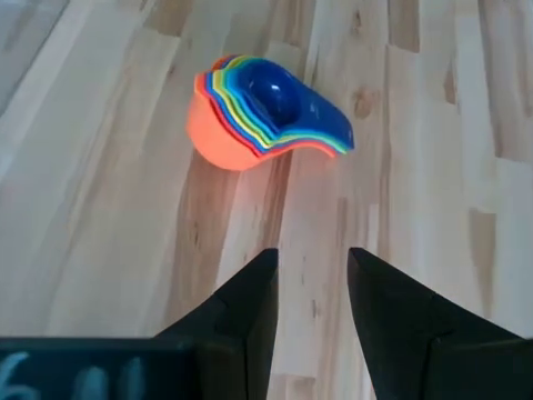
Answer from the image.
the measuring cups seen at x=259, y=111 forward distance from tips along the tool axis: 0.164 m
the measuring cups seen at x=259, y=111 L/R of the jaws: left
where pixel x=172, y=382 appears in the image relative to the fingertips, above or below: below
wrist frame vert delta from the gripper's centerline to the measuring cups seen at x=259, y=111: 0.029 m up
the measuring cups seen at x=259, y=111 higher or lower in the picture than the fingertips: higher
